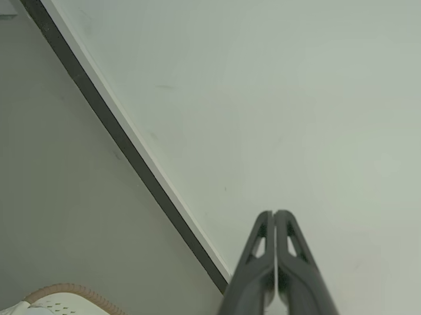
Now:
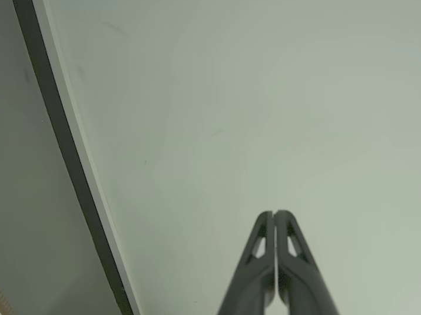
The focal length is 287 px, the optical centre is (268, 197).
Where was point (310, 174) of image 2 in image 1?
[384, 146]
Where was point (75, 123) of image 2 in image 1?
[161, 177]
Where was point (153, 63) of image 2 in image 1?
[204, 102]
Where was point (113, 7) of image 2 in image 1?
[158, 70]
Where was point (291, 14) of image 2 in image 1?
[307, 1]
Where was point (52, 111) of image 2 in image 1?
[142, 175]
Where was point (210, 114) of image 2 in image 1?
[266, 127]
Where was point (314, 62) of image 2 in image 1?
[346, 34]
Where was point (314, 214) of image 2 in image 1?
[403, 186]
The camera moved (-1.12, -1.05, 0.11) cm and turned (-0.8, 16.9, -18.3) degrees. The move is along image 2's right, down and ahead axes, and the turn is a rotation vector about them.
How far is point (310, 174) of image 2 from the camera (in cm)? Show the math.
In image 1: (384, 146)
Lens distortion: small
Without the rotation = (384, 146) rotated by (0.8, -16.9, 18.3) degrees = (305, 169)
Disparity in x = 305 - 310 = -5 px, too small to triangulate
Depth ≈ 68.0 cm
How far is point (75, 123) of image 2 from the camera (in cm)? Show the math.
In image 1: (161, 177)
Lens distortion: too large to triangulate
Depth ≈ 62.8 cm
